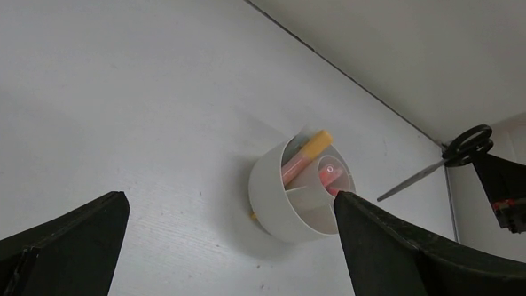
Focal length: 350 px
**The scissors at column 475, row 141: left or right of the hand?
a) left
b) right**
b

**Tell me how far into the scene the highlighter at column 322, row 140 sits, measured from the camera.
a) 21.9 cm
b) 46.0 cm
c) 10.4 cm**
b

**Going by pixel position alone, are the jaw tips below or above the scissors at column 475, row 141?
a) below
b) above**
a

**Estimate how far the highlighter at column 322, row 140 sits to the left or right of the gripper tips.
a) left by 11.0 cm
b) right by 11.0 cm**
b

